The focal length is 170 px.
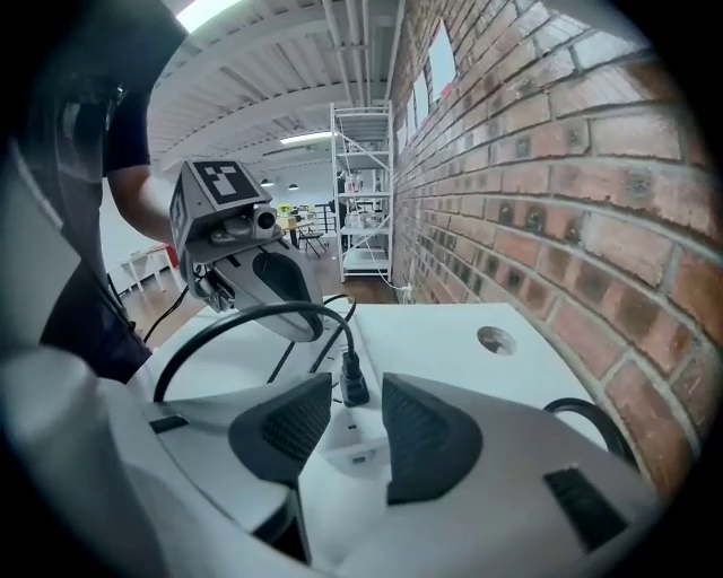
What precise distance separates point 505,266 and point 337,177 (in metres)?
1.74

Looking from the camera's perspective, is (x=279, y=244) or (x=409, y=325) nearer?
(x=279, y=244)

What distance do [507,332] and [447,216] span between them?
1.503ft

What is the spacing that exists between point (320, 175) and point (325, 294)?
11.810ft

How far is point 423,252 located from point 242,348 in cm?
82.7

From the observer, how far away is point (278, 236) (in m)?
0.17

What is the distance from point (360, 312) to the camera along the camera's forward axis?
265 mm

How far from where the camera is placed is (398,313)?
260 mm

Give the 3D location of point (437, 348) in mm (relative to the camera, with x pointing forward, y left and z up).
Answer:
(191, -96, -74)

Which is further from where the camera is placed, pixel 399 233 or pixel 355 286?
pixel 355 286

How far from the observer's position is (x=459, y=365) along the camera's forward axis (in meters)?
0.17

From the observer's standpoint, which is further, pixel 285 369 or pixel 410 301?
pixel 410 301

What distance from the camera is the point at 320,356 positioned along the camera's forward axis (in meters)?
0.18

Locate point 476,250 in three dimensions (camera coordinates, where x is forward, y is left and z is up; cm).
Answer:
(37.3, -29.3, 9.6)

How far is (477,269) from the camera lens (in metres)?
0.37

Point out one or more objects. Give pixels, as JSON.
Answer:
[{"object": "plug", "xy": [353, 384]}]

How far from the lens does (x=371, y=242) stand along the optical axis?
282.5cm

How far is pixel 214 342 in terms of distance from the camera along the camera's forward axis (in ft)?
0.68
